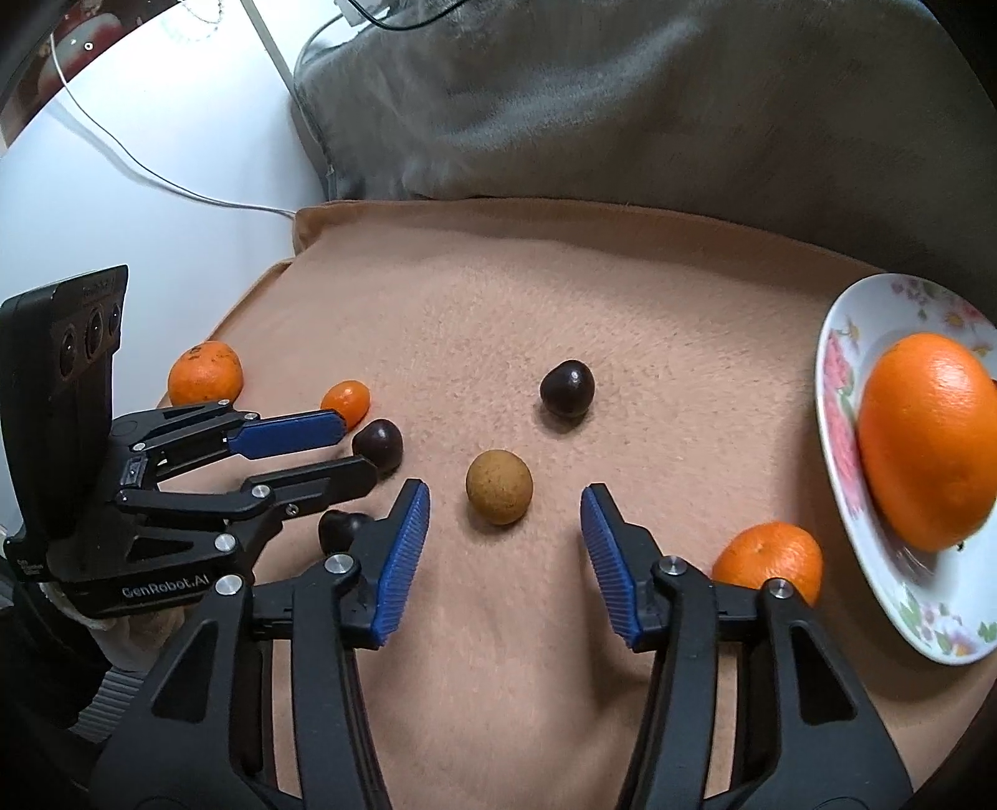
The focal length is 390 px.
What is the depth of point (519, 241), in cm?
24.3
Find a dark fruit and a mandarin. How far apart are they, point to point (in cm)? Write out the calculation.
Dark fruit: at (566, 388), depth ≈ 15.0 cm
Mandarin: at (769, 557), depth ≈ 8.1 cm
Offset across the image ≈ 6.9 cm
Depth offset = 15.0 - 8.1 = 6.9 cm
Distance = √(offset across the image² + depth offset²) = √(6.9² + 6.9²) = 9.8 cm
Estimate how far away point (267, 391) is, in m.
0.248
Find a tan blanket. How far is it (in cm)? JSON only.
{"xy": [623, 324], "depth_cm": 17.9}
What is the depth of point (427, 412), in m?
0.187
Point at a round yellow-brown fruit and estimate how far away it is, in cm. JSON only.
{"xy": [500, 488], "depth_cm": 13.2}
